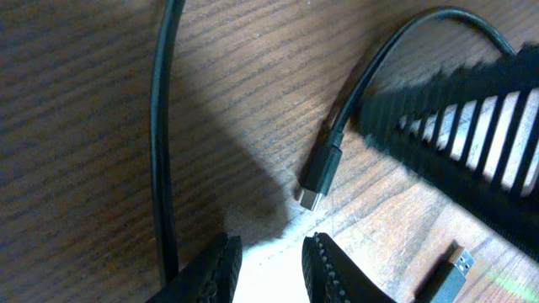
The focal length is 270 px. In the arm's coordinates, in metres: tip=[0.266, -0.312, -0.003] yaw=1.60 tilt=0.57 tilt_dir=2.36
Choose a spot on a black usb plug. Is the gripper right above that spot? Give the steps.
Black usb plug: at (444, 284)
Where the gripper would land: (258, 238)
Offset right in the image ~ 0.104 m
Offset up in the image ~ -0.040 m
Image right, in the arm's axes = (cos(yaw), sin(yaw)) = (cos(1.60), sin(1.60)) = (-0.029, 1.000)
Image up, in the arm's axes = (-sin(yaw), cos(yaw)) = (-1.000, -0.029)
Move = offset right * image right + offset up * image up = 0.104 * (-0.029, 1.000) + (-0.040) * (-1.000, -0.029) = (0.037, 0.105) m
Goal = tip + move = (0.266, -0.312) + (0.037, 0.105) = (0.303, -0.207) m
Distance to move = sqrt(0.037**2 + 0.105**2) = 0.111 m
Lined up (within 0.02 m)? 0.111 >= 0.02, so no
